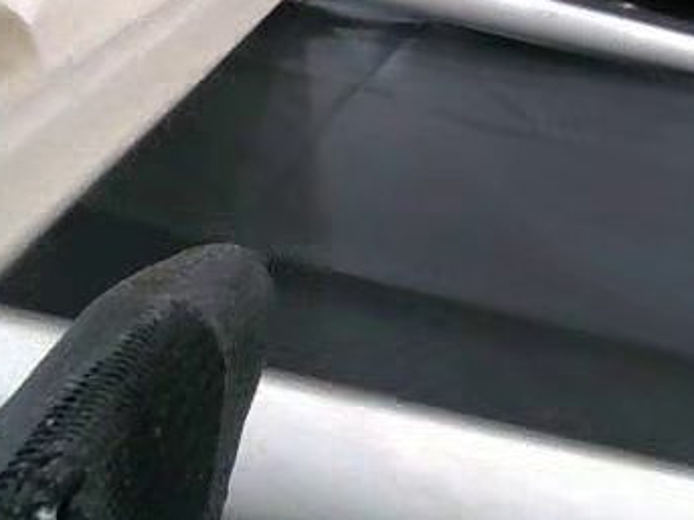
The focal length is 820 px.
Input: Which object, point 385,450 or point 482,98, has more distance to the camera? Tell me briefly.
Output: Of point 385,450 and point 482,98, the one sitting further away is point 482,98.
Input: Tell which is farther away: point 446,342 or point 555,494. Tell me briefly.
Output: For point 446,342 versus point 555,494, the deeper object is point 446,342.
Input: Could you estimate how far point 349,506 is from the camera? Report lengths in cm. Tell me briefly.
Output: Seen from the camera, point 349,506 lies at a depth of 19.6 cm.
